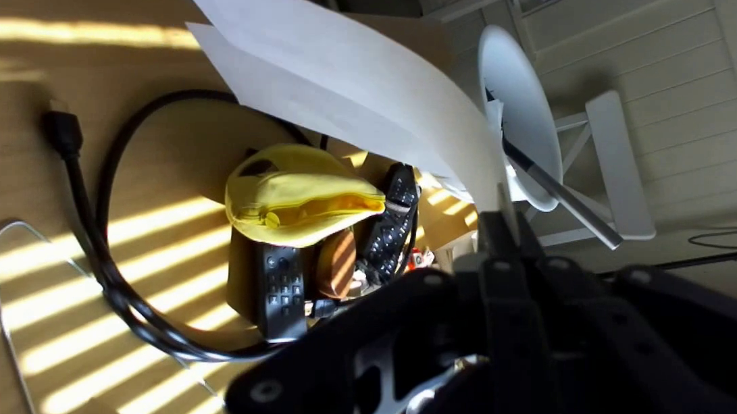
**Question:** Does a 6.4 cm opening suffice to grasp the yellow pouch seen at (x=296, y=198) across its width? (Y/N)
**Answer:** N.

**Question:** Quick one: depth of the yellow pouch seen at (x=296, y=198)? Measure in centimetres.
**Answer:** 43.2

